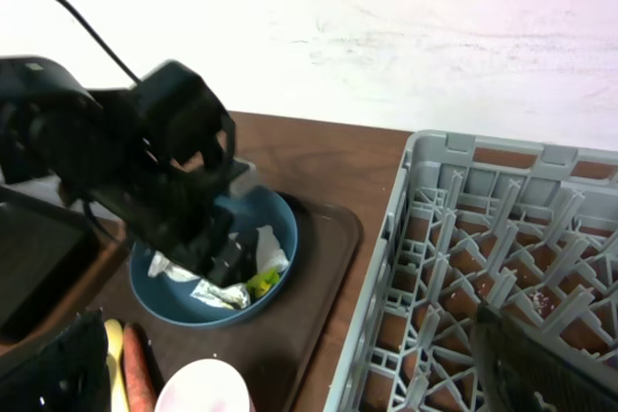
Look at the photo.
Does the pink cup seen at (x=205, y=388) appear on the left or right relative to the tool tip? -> My answer: left.
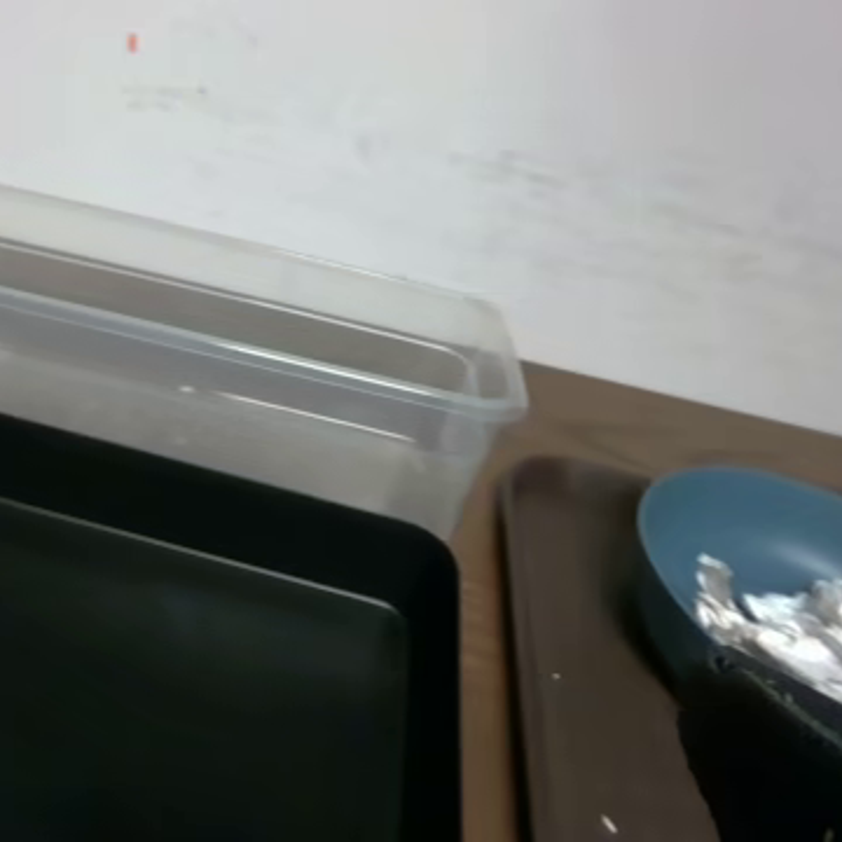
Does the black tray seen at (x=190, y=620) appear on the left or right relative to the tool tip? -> My answer: left.
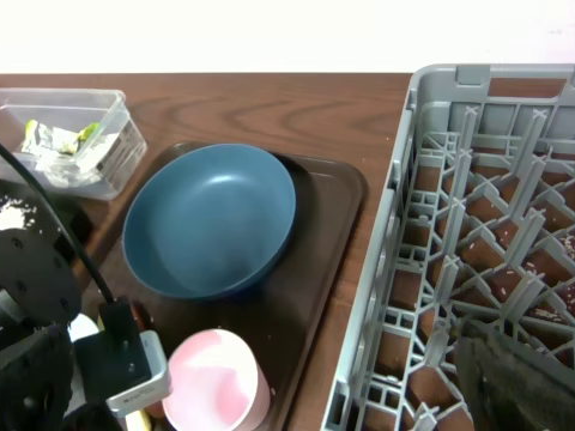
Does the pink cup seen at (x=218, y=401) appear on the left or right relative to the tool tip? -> My answer: left.
